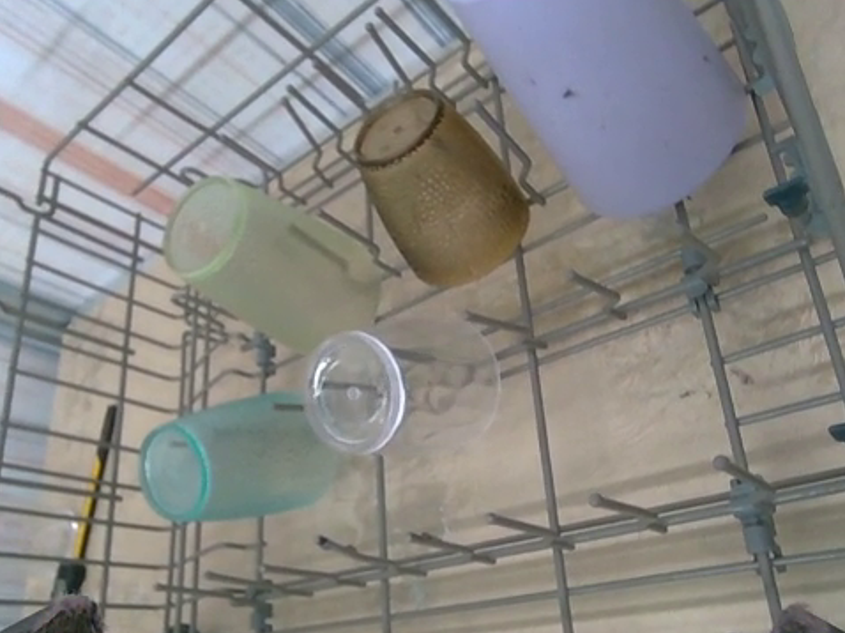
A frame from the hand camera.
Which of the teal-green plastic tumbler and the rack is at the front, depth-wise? teal-green plastic tumbler
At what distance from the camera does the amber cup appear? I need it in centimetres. 34
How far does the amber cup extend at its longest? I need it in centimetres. 10
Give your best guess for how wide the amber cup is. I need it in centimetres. 6
